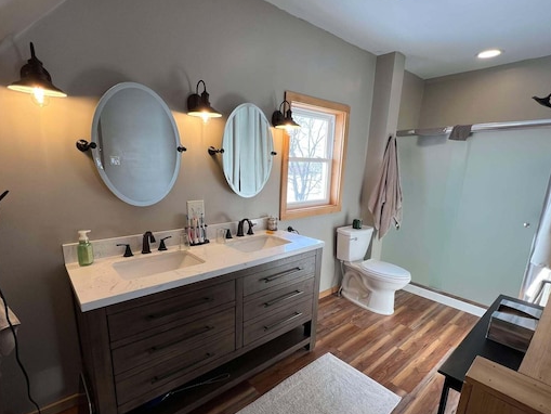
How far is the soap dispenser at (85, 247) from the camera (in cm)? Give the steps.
Edge pixels: (83, 229), (86, 266)
Physical size ≈ 19.0 cm
Apparent size = √((86 - 83)² + (266 - 229)²) = 37 px
Focal length ≈ 280 px
Distance from the camera = focal length × physical size / apparent size = 280 × 19.0 / 37 = 143.8 cm
